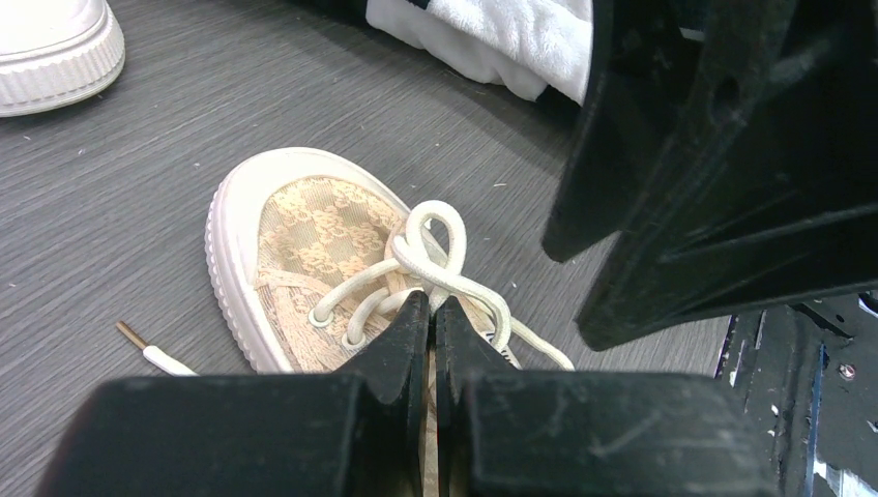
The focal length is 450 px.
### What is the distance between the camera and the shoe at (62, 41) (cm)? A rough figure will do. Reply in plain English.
Along the camera's viewing axis, the shoe at (62, 41) is 21cm out.

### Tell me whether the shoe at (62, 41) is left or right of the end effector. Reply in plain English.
The side of the gripper that the shoe at (62, 41) is on is the left.

